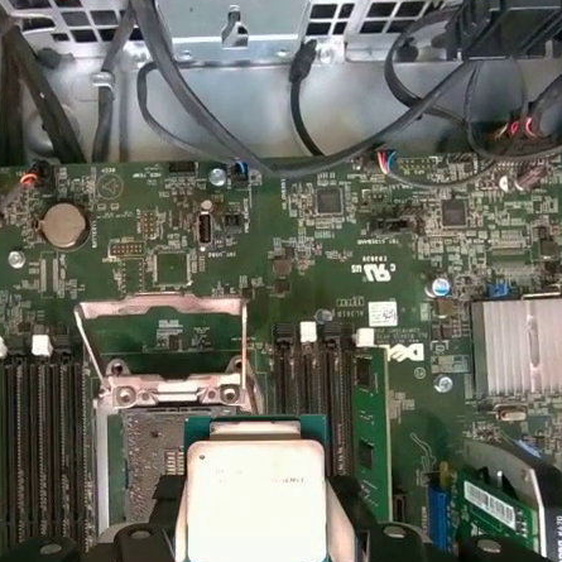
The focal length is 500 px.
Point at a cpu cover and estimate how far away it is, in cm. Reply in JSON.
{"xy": [162, 328], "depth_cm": 23.0}
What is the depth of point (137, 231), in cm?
23.3
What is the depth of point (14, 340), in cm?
21.6
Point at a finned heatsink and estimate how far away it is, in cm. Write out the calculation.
Location: (528, 345)
Edge pixels: (526, 301), (531, 395)
Size in pixels = √((531 - 526)² + (395 - 301)²) = 94 px
Physical size ≈ 4.1 cm
Depth = focal length · physical size / size in pixels = 500 · 4.1 / 94 = 21.8 cm
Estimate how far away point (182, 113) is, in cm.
25.1
